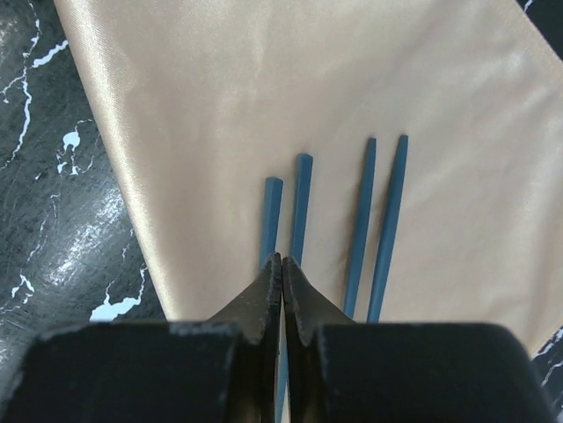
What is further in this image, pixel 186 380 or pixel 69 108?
pixel 69 108

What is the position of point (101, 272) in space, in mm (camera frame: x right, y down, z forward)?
(-86, 27, 160)

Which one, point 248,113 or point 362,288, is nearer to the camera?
point 248,113

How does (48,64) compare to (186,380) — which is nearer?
(186,380)

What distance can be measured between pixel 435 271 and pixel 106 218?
0.188 meters

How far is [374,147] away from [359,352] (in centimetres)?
15.3

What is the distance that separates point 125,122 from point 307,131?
0.256 feet

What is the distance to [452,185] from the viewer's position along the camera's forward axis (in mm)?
194

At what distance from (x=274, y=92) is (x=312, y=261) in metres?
0.089

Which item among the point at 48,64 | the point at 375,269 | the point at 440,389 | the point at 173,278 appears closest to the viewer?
the point at 440,389

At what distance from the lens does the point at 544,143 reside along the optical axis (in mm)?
201

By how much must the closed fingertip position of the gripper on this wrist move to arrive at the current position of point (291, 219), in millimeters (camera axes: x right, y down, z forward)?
(5, -17, 27)

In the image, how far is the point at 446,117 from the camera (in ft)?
0.583

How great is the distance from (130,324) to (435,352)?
1.16 inches

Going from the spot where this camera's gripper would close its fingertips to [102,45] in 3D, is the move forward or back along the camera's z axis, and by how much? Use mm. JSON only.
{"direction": "back", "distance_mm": 27}

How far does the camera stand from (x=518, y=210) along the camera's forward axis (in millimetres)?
215

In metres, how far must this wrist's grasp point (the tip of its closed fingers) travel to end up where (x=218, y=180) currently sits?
0.046

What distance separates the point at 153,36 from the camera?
0.423 feet

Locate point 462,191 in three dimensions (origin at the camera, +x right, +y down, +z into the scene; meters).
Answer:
(0.102, -0.014, 0.198)

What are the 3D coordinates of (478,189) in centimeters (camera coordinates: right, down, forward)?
(11.4, -1.5, 20.1)

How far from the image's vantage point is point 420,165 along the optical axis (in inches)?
7.24

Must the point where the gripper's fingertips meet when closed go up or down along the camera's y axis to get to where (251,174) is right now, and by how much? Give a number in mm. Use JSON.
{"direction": "up", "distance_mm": 38}

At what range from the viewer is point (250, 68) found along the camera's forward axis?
0.145m

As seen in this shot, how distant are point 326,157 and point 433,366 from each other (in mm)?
144

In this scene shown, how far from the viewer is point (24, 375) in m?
0.031

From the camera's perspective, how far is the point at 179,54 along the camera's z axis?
0.135 meters

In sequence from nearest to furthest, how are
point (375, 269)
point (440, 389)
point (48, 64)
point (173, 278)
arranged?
point (440, 389) → point (48, 64) → point (173, 278) → point (375, 269)
